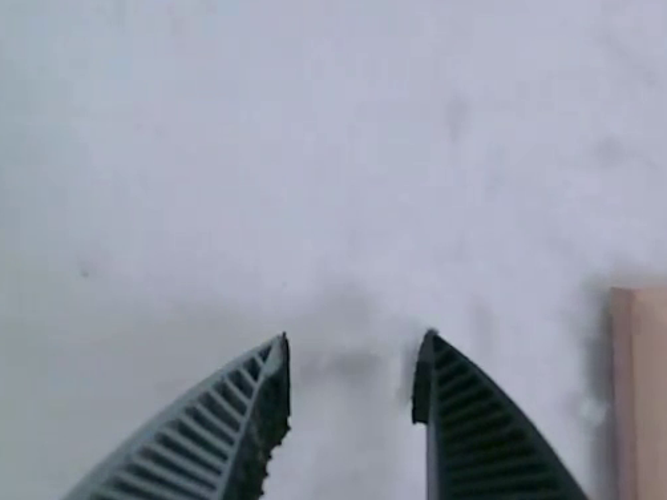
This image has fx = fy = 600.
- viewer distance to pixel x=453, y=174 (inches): 5.3
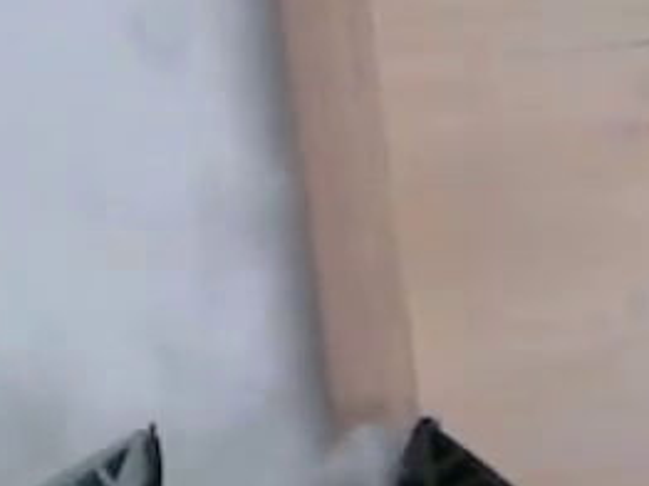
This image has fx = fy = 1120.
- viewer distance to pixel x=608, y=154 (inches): 5.2
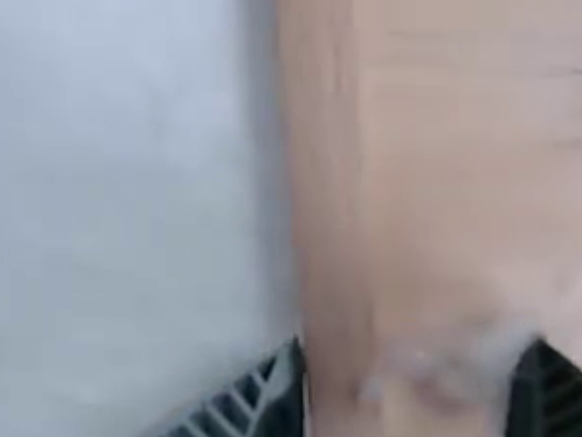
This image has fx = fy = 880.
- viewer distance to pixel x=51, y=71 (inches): 4.7
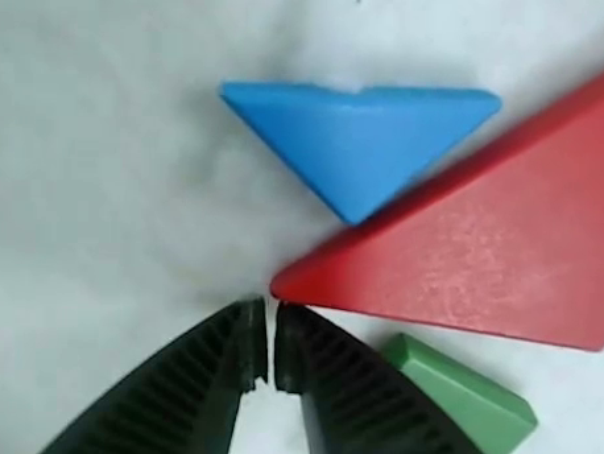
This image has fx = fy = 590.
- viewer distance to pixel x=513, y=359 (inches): 5.2
